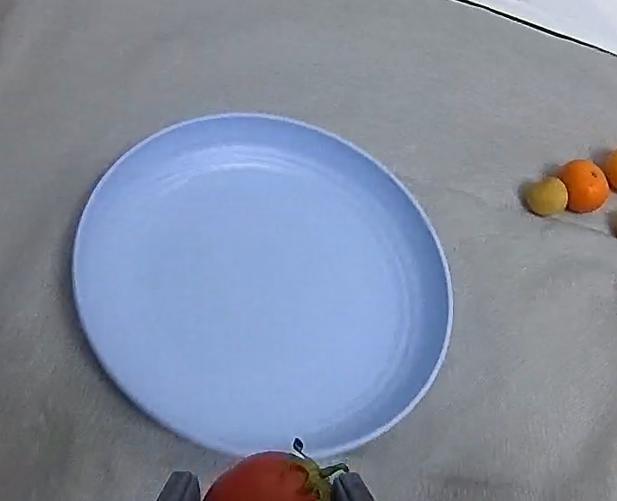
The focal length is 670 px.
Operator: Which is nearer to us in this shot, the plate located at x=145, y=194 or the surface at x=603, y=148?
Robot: the plate located at x=145, y=194
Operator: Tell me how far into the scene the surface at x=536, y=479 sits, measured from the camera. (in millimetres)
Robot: about 336 mm
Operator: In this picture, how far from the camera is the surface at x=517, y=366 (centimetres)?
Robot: about 37.0 cm
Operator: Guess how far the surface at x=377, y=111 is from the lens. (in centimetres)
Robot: about 44.2 cm
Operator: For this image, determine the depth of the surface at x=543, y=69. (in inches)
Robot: about 20.3 in
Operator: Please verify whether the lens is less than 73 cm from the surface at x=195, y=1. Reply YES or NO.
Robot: YES
